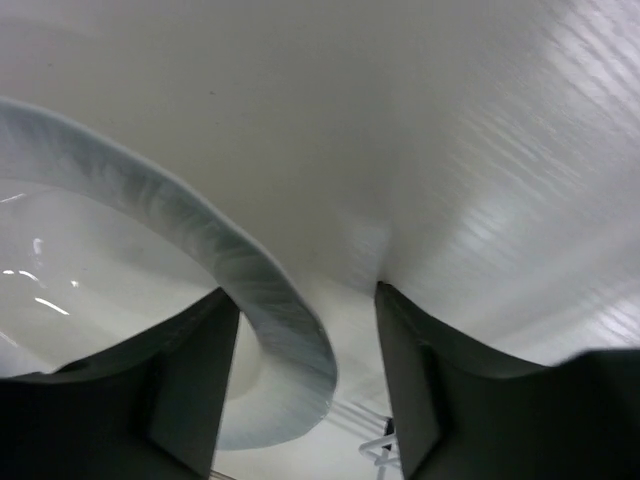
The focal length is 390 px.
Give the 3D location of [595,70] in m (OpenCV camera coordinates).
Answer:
(0.059, -0.037, 0.085)

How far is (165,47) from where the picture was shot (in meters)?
0.10

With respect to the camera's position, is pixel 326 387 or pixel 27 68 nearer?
pixel 27 68

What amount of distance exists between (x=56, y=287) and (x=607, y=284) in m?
0.20

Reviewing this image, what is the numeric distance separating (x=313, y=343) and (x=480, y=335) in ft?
0.22

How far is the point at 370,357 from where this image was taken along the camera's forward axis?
0.574ft

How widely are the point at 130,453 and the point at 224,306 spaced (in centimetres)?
5.9

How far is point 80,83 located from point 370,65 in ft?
0.26

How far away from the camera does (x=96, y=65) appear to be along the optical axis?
0.10 metres

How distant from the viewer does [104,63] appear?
102 mm

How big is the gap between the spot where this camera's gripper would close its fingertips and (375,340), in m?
0.04

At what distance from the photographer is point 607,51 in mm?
82

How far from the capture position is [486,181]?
107 mm

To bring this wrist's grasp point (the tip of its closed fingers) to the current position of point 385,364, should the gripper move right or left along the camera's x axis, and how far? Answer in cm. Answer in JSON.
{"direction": "right", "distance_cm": 2.6}

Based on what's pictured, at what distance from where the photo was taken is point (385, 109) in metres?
0.10

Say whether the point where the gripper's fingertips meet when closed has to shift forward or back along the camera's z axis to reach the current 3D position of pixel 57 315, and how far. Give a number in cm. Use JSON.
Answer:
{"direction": "forward", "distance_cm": 2.0}

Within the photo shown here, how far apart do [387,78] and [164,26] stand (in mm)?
55

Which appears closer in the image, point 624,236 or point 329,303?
point 624,236

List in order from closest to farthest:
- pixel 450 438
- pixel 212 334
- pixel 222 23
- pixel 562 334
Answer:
pixel 450 438 → pixel 222 23 → pixel 212 334 → pixel 562 334

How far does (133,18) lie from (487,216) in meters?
0.11

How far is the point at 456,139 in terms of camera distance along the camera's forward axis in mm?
101

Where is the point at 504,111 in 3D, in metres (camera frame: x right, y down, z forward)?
(0.044, -0.031, 0.094)

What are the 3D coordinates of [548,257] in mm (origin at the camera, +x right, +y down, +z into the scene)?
(69, 5, 120)

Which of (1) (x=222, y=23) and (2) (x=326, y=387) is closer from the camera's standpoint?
(1) (x=222, y=23)

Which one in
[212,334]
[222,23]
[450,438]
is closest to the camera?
[450,438]

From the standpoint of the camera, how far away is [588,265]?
119mm

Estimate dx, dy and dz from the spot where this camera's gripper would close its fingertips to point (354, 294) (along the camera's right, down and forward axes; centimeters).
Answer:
(1.8, 0.2, -0.1)
